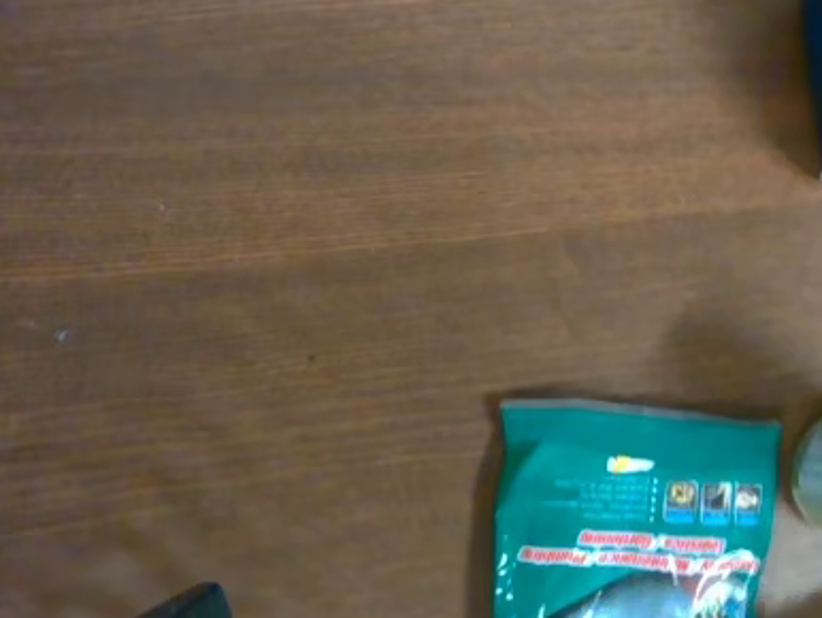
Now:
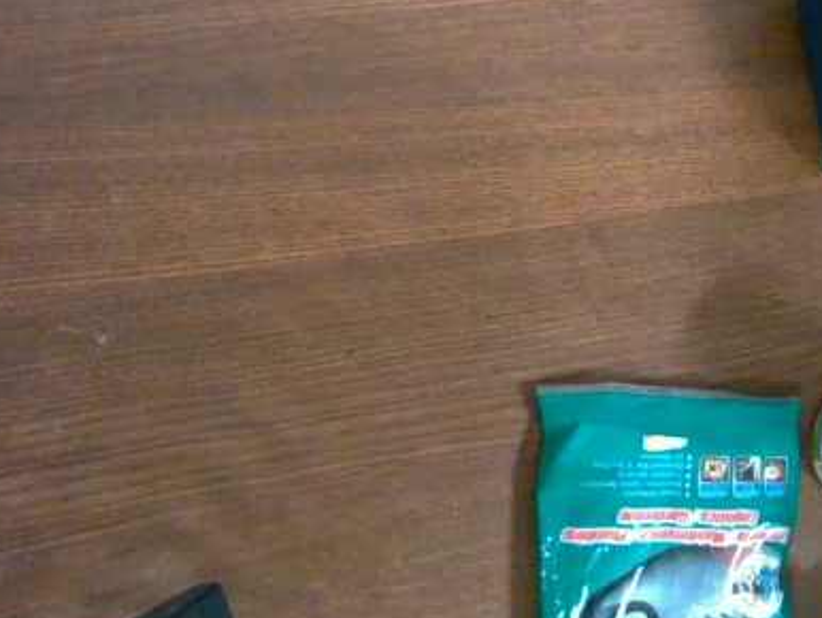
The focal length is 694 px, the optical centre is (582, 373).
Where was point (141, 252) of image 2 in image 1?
[105, 249]
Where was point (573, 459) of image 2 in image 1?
[534, 477]
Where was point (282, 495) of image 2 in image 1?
[237, 500]
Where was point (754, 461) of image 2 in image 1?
[725, 488]
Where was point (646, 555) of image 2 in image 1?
[606, 579]
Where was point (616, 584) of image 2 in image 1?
[573, 607]
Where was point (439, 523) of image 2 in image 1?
[396, 535]
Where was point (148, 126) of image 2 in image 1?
[116, 121]
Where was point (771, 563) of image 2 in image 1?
[738, 594]
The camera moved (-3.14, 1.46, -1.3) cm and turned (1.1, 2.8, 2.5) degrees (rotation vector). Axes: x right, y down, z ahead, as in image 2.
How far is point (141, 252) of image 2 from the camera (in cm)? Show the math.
Match in image 1: (105, 249)
Lens distortion: small
Corrected for the turn = (105, 249) rotated by (-1.1, -2.8, -2.5) degrees = (50, 281)
Shift in x = 50 - 141 = -91 px
Pixels from centre = 50 - 582 = -532 px
Depth = (focal length * move right - pixels from centre * move ahead) / shift = (694 * (-3.14) - (-532) * (-1.3)) / (-91) = (-2179.16 - 691.6) / (-91) = -2870.76 / (-91) = 31.5 cm
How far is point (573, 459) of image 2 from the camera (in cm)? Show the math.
Match in image 1: (534, 477)
Lens distortion: small
Corrected for the turn = (534, 477) rotated by (-1.1, -2.8, -2.5) degrees = (505, 494)
Shift in x = 505 - 573 = -68 px
Pixels from centre = 505 - 582 = -77 px
Depth = (focal length * move right - pixels from centre * move ahead) / shift = (694 * (-3.14) - (-77) * (-1.3)) / (-68) = (-2179.16 - 100.1) / (-68) = -2279.26 / (-68) = 33.5 cm
